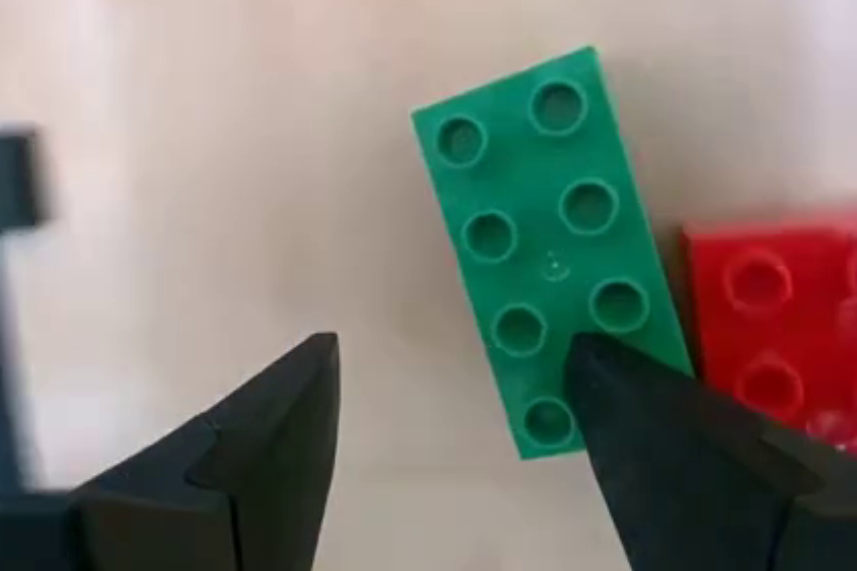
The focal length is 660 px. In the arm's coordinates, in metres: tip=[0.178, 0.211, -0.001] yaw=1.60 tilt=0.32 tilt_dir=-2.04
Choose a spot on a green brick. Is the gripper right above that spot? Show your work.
Green brick: pixel (555, 252)
Where the gripper would land: (461, 355)
Gap right in the picture ≈ 0.015 m
Gap up in the picture ≈ 0.021 m
Picture right, in the arm's axes = (cos(yaw), sin(yaw)) = (cos(1.60), sin(1.60)) = (-0.029, 1.000)
Picture up, in the arm's axes = (-sin(yaw), cos(yaw)) = (-1.000, -0.029)
Move = gap right × picture right + gap up × picture up = 0.015 × (-0.029, 1.000) + 0.021 × (-1.000, -0.029) = (-0.021, 0.014) m
New position = tip + move = (0.178, 0.211) + (-0.021, 0.014) = (0.157, 0.225) m
Length of the move = √((-0.021)² + 0.014²) = 0.025 m
Lined up (within 0.02 m)? 0.025 ≥ 0.02, so no
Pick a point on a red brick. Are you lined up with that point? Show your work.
Red brick: pixel (829, 348)
Where the gripper would land: (461, 355)
Gap right in the picture ≈ 0.053 m
Gap up in the picture ≈ 0.007 m
Picture right, in the arm's axes = (cos(yaw), sin(yaw)) = (cos(1.60), sin(1.60)) = (-0.029, 1.000)
Picture up, in the arm's axes = (-sin(yaw), cos(yaw)) = (-1.000, -0.029)
Move = gap right × picture right + gap up × picture up = 0.053 × (-0.029, 1.000) + 0.007 × (-1.000, -0.029) = (-0.009, 0.053) m
New position = tip + move = (0.178, 0.211) + (-0.009, 0.053) = (0.169, 0.264) m
Length of the move = √((-0.009)² + 0.053²) = 0.054 m
Lined up (within 0.02 m)? 0.054 ≥ 0.02, so no
